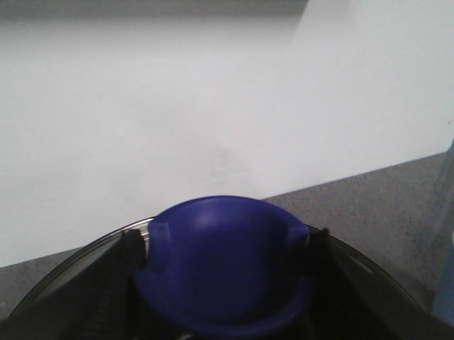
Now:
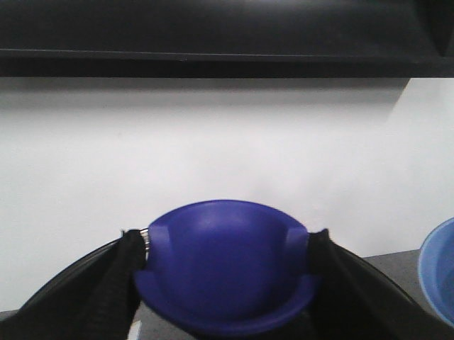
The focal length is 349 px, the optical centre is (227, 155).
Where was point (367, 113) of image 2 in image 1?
[271, 32]
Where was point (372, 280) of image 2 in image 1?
on the gripper
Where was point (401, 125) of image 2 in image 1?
[309, 45]
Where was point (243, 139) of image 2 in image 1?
[123, 66]
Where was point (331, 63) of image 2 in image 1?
out of view
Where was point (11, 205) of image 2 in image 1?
out of view
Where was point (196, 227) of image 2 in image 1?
moved
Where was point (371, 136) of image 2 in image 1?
[277, 60]
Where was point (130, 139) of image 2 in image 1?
out of view
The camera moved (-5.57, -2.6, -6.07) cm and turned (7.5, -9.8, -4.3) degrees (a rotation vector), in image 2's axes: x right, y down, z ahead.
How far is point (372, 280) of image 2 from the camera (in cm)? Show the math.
Same point in image 1: it moves with the camera, so can't triangulate
Estimated depth: about 8.3 cm
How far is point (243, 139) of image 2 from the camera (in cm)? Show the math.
Same point in image 1: (123, 66)
Lens distortion: small
With the camera's turn undone = (123, 66) rotated by (-7.5, 9.8, 4.3) degrees = (192, 111)
Shift in x = 192 - 243 = -51 px
Pixels from centre = 192 - 227 = -35 px
Depth = (focal length * move right - pixels from centre * move ahead) / shift = (349 * (-5.57) - (-35) * (-6.07)) / (-51) = (-1943.93 - 212.45) / (-51) = -2156.38 / (-51) = 42.3 cm
